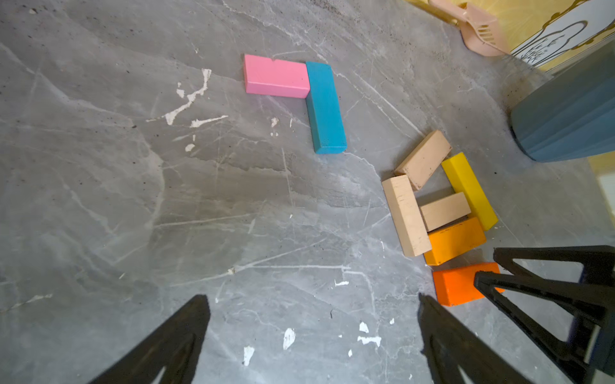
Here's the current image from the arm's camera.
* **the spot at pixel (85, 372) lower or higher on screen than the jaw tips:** lower
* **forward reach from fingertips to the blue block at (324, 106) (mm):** 158
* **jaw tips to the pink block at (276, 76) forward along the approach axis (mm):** 158
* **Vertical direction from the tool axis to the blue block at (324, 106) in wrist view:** up
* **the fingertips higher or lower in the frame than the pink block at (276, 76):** lower
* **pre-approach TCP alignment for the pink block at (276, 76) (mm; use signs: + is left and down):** (30, -83)
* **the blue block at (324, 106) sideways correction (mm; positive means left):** -15
